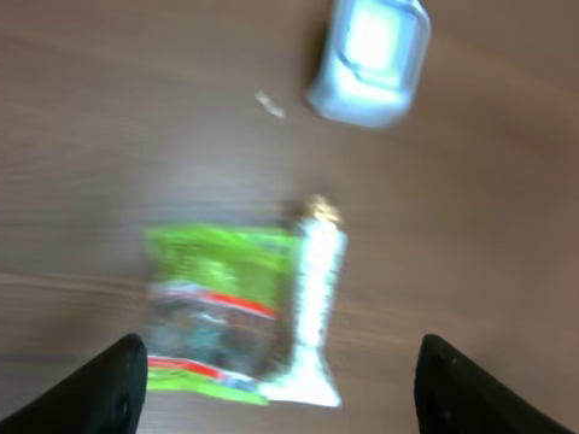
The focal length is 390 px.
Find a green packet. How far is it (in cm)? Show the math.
Location: (223, 265)
Edges: (199, 392), (221, 226)
Size in pixels = √((221 - 199)² + (392 - 226)²) = 167 px
Real size ≈ 16.1 cm
Distance from the camera = focal length · real size / size in pixels = 390 · 16.1 / 167 = 37.6 cm
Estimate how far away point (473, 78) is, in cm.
54.2
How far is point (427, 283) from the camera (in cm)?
50.0
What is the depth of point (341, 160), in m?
0.466
